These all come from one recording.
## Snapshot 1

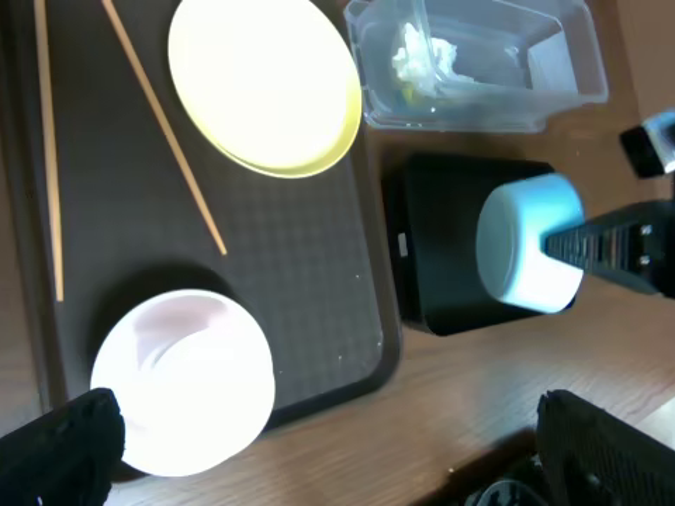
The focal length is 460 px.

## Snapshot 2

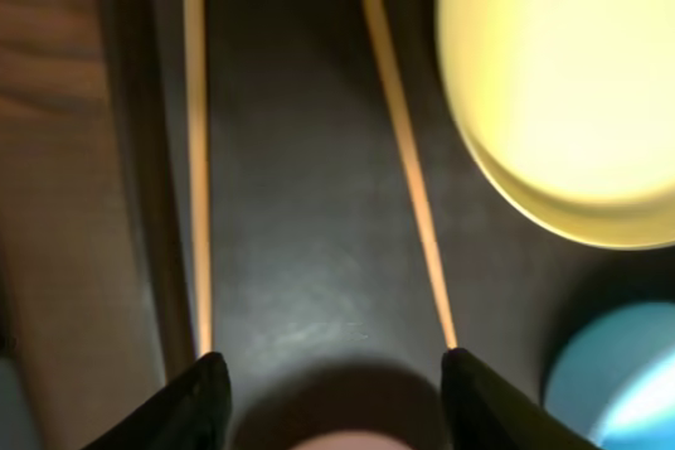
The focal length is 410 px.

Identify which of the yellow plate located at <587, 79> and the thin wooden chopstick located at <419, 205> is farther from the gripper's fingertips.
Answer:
yellow plate
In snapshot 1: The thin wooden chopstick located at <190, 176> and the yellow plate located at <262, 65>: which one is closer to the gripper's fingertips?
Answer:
thin wooden chopstick
